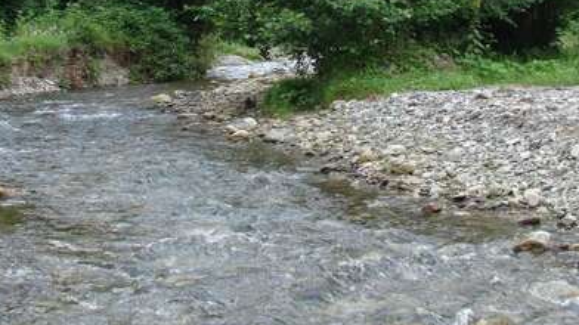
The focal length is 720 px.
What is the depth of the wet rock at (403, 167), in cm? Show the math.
Edge pixels: (388, 168), (415, 168)
Real size ≈ 33.1 cm
Size in the image = 415 - 388 = 27 px
Distance from the camera = focal length · real size / size in the image = 720 · 33.1 / 27 = 882.7 cm
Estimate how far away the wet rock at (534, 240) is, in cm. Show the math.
Edge pixels: (513, 245), (551, 245)
Real size ≈ 32.3 cm
Size in the image = 551 - 513 = 38 px
Distance from the camera = focal length · real size / size in the image = 720 · 32.3 / 38 = 612.0 cm
